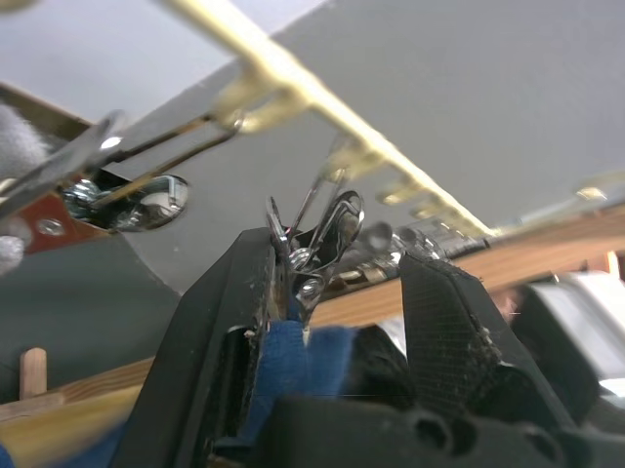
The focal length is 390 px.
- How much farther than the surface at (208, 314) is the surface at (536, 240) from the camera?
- 348 mm.
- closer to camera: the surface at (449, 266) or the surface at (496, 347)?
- The surface at (496, 347).
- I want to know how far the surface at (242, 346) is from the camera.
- 65 mm.
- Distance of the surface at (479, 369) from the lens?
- 66 mm.
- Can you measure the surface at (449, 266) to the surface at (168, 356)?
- 63 mm.
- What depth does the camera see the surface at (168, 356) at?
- 61 mm.
